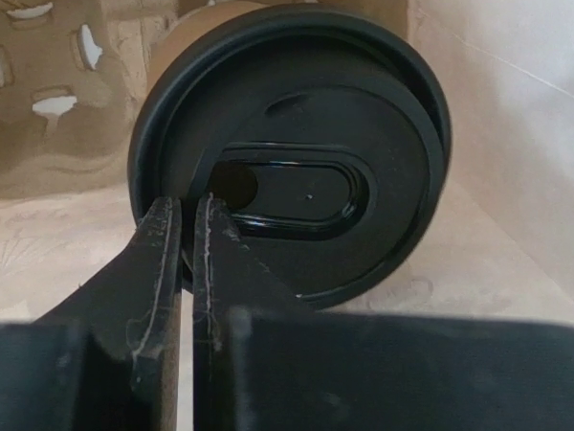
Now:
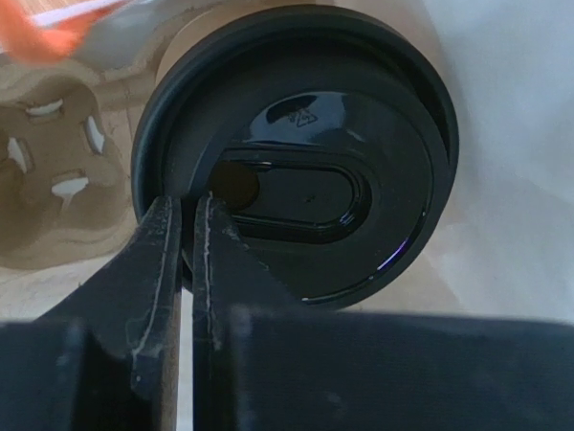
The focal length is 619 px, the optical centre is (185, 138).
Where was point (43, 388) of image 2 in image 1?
on the gripper
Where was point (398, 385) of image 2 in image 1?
on the gripper
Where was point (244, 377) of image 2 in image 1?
on the gripper
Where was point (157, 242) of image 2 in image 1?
on the gripper
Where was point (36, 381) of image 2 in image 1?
on the gripper
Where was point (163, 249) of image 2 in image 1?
on the gripper
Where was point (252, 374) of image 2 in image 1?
on the gripper
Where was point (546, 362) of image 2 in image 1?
on the gripper
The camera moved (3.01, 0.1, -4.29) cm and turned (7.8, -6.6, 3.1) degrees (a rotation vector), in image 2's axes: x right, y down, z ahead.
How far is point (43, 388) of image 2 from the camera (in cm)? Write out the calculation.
Same point in image 1: it moves with the camera, so can't triangulate
Depth ~ 3.2 cm
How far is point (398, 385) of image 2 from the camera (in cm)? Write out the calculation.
Same point in image 1: it moves with the camera, so can't triangulate
Depth ~ 3.2 cm
